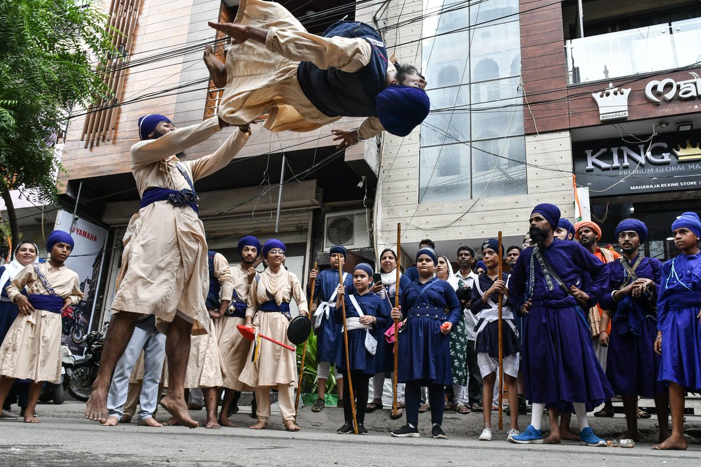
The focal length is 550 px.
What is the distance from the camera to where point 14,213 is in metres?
9.99

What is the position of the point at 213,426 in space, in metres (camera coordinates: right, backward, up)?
(-1.18, -4.77, -1.66)

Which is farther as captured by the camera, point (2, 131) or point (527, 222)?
point (527, 222)

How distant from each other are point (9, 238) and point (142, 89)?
438cm

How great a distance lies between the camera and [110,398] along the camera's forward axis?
445 cm

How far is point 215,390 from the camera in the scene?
5.27m

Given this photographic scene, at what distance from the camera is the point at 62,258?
16.8 feet

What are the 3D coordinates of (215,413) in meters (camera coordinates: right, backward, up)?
(-1.25, -5.16, -1.67)

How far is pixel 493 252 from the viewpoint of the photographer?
5582 millimetres

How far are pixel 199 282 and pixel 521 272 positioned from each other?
8.72ft

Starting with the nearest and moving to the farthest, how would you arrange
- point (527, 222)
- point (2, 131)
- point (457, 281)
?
point (457, 281) → point (2, 131) → point (527, 222)

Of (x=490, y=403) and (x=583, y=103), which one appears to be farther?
(x=583, y=103)

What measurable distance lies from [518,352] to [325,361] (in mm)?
2300

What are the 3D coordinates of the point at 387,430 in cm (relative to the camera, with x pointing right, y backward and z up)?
(38, -571, -203)

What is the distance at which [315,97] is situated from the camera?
3320 millimetres

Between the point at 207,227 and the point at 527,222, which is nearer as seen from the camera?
the point at 527,222

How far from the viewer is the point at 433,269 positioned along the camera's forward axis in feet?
17.7

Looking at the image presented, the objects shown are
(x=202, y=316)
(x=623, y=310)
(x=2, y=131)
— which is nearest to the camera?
(x=202, y=316)

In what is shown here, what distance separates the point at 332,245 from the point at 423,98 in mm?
8460

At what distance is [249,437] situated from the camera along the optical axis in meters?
3.41

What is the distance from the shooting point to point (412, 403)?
4875mm

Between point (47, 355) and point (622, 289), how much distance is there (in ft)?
16.1

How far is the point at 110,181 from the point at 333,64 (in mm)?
10992
